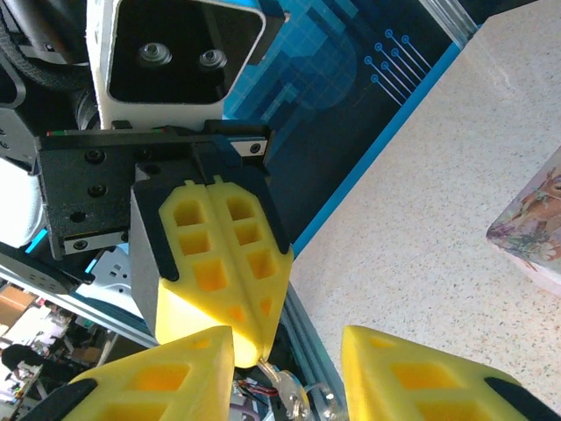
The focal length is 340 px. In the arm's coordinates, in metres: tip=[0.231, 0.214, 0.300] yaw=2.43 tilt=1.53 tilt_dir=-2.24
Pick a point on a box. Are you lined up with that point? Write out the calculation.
Box: at (524, 232)
Where the gripper would land if lowered vertically: below the image
Offset right in the image ≈ 0.075 m
Offset up in the image ≈ 0.175 m
Image right, in the arm's axes = (cos(yaw), sin(yaw)) = (cos(2.43), sin(2.43)) = (-0.757, 0.653)
Image up, in the arm's axes = (-sin(yaw), cos(yaw)) = (-0.653, -0.757)
Move = offset right * image right + offset up * image up = 0.075 * (-0.757, 0.653) + 0.175 * (-0.653, -0.757) = (-0.171, -0.083) m
Target = tip + move = (0.231, 0.214) + (-0.171, -0.083) = (0.060, 0.131) m
Distance to move = sqrt((-0.171)^2 + (-0.083)^2) = 0.190 m
Lined up (within 0.02 m)? 0.190 >= 0.02, so no
